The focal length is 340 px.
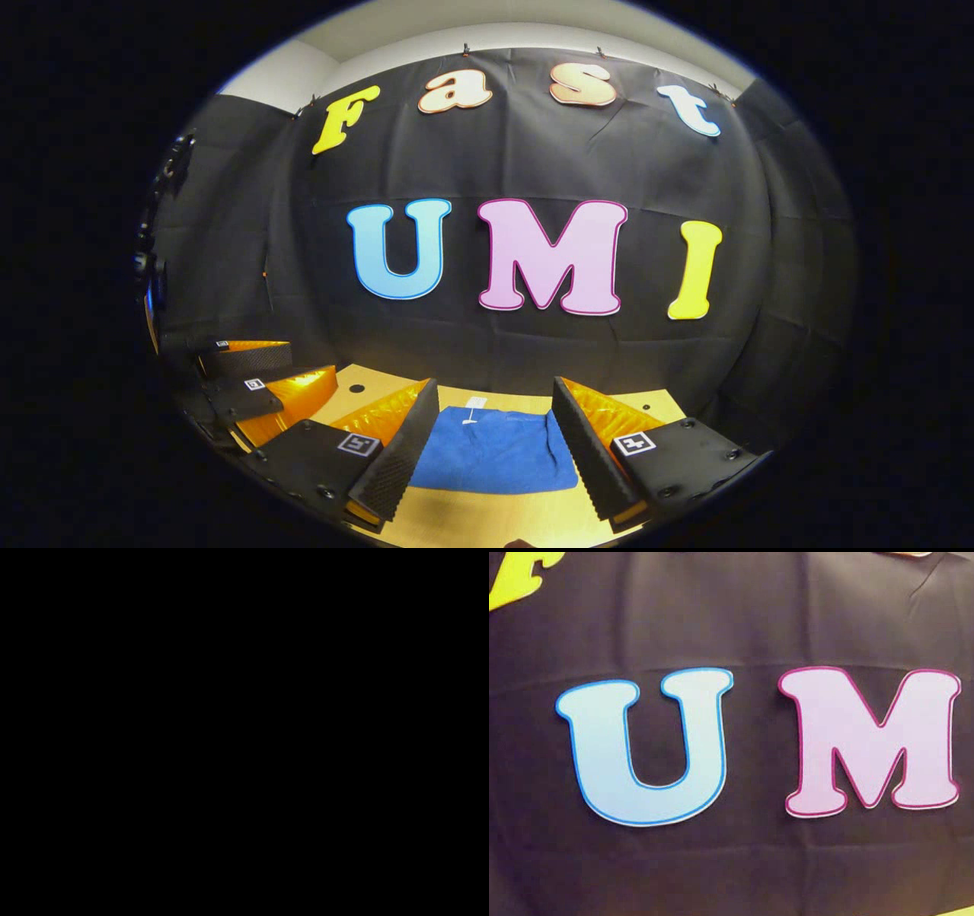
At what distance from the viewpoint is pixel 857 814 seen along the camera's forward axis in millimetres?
611

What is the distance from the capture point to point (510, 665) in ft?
2.092

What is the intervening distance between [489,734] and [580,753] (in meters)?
0.265

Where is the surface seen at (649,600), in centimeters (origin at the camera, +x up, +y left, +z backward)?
(31.6, 16.8, -63.1)

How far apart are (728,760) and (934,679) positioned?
45.2cm

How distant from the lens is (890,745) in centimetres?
59.7

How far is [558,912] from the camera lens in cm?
65.3

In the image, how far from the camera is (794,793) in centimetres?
61.4

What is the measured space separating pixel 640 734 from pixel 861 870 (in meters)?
0.548

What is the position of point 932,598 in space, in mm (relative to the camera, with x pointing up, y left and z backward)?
(365, -412, -595)

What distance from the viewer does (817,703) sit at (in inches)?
23.94

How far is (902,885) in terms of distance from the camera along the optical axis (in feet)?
2.003

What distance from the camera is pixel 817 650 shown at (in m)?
0.612

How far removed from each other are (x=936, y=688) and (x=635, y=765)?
616 millimetres

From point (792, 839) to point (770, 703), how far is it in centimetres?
30.0

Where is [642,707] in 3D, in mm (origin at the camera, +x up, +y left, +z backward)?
(61, 168, -631)

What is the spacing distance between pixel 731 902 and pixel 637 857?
0.751ft

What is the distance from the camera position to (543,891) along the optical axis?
650 mm
